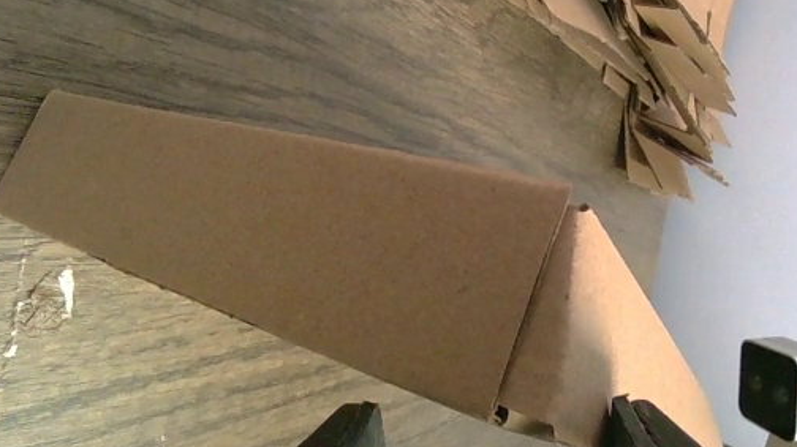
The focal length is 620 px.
### From the camera's point of view, which way should the gripper move to get away from the small white scuff at <65, 278>, left or right?
right

### The small white scuff at <65, 278> lands on which side, right or left, if the image is flipped top-to-bottom?
left

